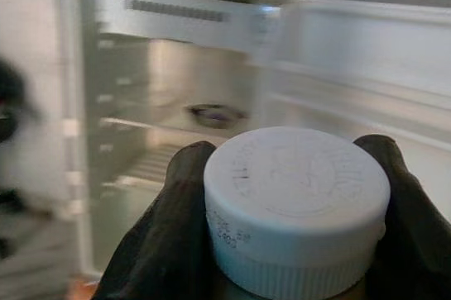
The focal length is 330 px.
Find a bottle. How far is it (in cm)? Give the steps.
Location: (296, 196)
Endpoints: (211, 236), (380, 238)
Apparent size = √((380 - 211)² + (238 - 236)²) = 169 px
Physical size ≈ 3.1 cm
Depth = focal length × physical size / apparent size = 330 × 3.1 / 169 = 6.1 cm
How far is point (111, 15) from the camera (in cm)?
68.5
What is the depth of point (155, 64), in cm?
92.2
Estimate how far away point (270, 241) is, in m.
0.056
